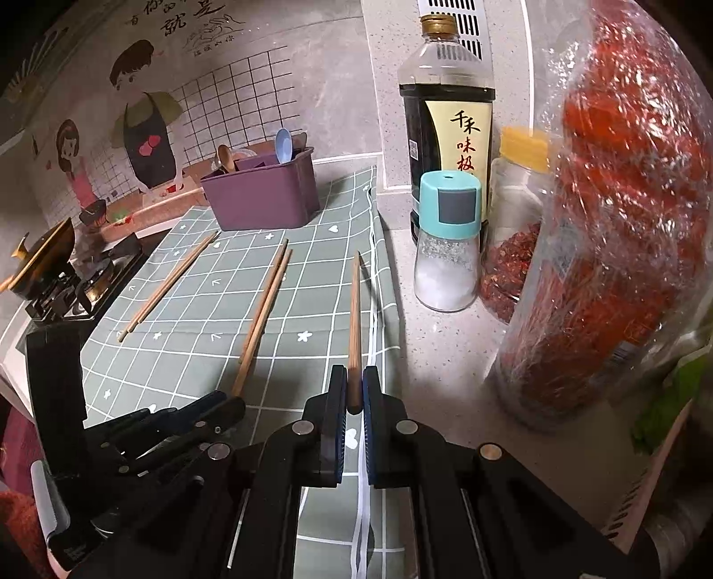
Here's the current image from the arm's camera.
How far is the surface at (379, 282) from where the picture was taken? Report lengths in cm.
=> About 26.7 centimetres from the camera.
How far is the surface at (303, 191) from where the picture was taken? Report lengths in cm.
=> About 37.7 centimetres from the camera.
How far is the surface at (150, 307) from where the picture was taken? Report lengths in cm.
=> About 31.2 centimetres from the camera.
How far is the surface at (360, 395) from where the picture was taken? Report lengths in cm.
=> About 11.3 centimetres from the camera.
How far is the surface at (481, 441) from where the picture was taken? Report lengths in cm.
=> About 15.8 centimetres from the camera.
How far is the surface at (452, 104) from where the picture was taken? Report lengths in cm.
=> About 17.9 centimetres from the camera.
